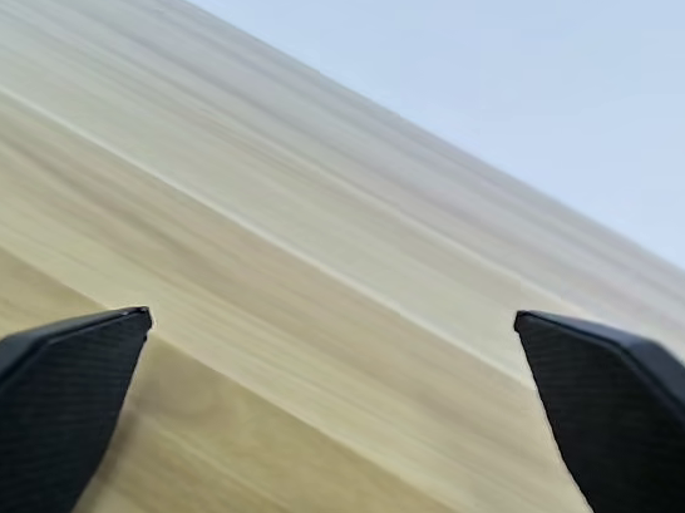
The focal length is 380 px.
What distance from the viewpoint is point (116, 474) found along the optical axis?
0.282ft

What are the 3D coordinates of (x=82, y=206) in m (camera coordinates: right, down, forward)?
(-0.105, -0.020, 0.150)

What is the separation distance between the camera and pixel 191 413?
0.337ft

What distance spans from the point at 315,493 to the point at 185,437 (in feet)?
0.124

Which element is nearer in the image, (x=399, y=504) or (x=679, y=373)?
(x=679, y=373)

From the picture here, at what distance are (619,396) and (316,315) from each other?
106mm

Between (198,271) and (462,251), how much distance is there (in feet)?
0.589

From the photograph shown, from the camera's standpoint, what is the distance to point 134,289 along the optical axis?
130 millimetres

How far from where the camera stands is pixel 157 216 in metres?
0.163

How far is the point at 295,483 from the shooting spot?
9.9cm

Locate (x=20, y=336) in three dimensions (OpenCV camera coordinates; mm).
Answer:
(-55, 14, 62)

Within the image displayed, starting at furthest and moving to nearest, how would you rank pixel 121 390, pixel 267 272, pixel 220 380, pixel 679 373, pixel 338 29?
1. pixel 338 29
2. pixel 267 272
3. pixel 220 380
4. pixel 121 390
5. pixel 679 373

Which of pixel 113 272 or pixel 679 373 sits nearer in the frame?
pixel 679 373

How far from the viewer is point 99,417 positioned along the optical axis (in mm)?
75

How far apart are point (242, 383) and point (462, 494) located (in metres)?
0.075

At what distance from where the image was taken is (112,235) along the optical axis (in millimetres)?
144

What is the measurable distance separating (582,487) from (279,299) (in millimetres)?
111

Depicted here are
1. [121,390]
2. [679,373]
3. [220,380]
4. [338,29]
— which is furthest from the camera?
[338,29]

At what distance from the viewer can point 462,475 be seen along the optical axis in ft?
0.388

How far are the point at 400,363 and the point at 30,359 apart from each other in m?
0.121

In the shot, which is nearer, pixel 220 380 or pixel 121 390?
pixel 121 390

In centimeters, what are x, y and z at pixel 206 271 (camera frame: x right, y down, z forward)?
(-5.5, 0.6, 15.0)

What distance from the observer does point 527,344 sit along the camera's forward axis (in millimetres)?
92
